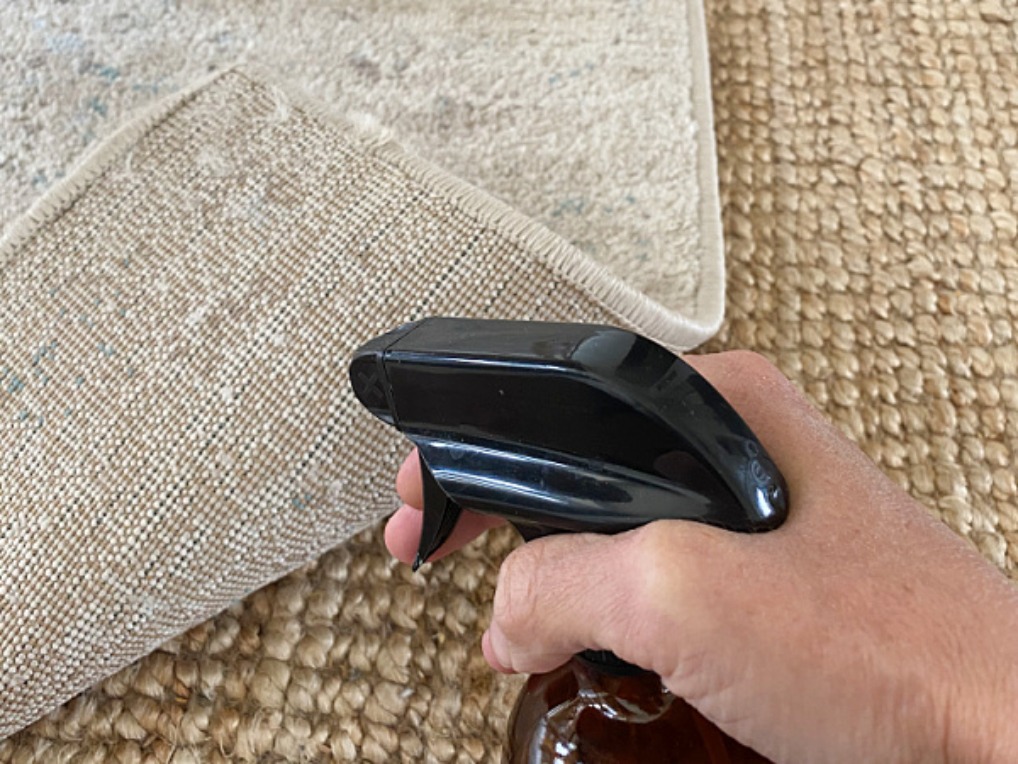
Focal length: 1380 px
(1) Which is the more faraway one, the spray trigger at [435, 516] or pixel [162, 584]?
Solution: pixel [162, 584]
(2) Work out how far pixel [58, 588] is from the camera's viewpoint. Use centimetres. Number only.
Solution: 37.9
(3) Pixel [250, 286] — depth, in centimetres? Number only.
Solution: 41.4
